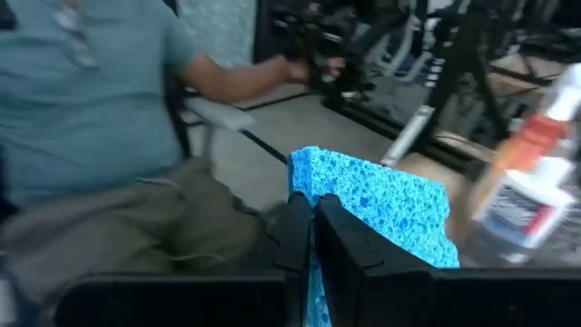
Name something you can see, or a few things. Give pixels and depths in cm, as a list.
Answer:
- grey-blue shirt [92,101]: 57.5 cm

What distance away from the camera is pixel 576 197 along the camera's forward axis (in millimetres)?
322

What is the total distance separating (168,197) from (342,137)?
1994mm

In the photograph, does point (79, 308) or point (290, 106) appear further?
point (290, 106)

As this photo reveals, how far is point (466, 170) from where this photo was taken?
56.5cm

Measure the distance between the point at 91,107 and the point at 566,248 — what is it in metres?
0.777

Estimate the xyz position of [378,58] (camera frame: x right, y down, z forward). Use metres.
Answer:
(0.818, -0.942, 2.687)

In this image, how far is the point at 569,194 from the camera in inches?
12.61

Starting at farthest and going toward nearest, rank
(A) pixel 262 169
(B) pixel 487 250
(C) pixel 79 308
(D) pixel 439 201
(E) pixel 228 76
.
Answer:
1. (A) pixel 262 169
2. (E) pixel 228 76
3. (B) pixel 487 250
4. (D) pixel 439 201
5. (C) pixel 79 308

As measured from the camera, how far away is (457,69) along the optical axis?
55.5cm

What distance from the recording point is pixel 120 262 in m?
0.539

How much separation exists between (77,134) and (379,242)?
2.210 ft

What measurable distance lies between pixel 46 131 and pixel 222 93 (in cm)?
39.1

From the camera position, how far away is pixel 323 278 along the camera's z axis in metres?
0.094

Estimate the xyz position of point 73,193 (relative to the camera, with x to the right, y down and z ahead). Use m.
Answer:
(-0.437, 0.063, 0.596)

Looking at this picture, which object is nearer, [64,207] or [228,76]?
[64,207]

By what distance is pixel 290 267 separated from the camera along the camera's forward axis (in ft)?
0.192

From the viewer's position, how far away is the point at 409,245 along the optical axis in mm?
139
